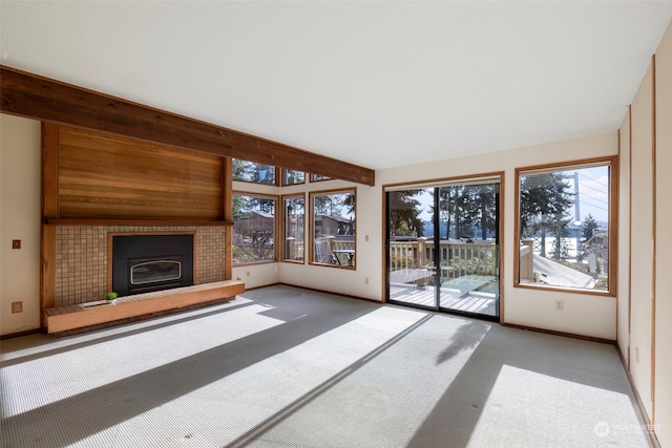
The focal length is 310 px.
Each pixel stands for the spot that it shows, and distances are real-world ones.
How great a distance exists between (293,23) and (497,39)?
3.65 ft

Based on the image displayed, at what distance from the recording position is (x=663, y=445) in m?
1.67

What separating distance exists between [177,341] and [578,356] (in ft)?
13.5

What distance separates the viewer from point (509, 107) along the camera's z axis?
2.65m

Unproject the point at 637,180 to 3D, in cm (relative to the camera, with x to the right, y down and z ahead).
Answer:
(231, -33, 238)

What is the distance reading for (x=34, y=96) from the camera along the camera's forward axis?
2.14 m

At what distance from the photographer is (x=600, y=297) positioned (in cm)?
340

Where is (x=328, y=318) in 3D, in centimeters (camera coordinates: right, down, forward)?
(-11, 130, 426)

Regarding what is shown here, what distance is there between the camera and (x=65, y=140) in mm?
3820

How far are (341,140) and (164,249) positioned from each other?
10.4ft

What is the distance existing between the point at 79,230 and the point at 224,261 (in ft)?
6.87

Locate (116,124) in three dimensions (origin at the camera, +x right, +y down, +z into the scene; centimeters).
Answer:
(-177, -80, 250)

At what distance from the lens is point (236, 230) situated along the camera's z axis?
6.05 m

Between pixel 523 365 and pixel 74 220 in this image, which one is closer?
pixel 523 365

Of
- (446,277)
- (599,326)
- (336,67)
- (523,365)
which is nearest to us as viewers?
(336,67)

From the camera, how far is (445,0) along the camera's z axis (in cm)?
142

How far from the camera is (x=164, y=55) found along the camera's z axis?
188 cm

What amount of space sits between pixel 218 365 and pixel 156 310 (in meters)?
2.00

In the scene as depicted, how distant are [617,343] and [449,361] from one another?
1901 mm

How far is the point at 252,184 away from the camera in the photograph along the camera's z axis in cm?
627

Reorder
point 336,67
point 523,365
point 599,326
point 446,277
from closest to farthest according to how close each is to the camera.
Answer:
1. point 336,67
2. point 523,365
3. point 599,326
4. point 446,277

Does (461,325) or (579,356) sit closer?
(579,356)
